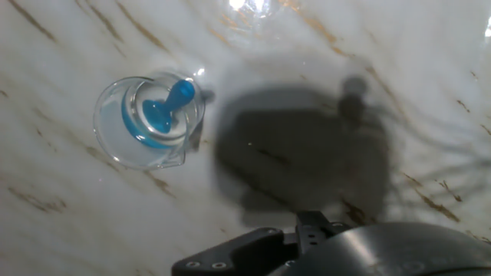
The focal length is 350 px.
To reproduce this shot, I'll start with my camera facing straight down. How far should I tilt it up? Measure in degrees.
16
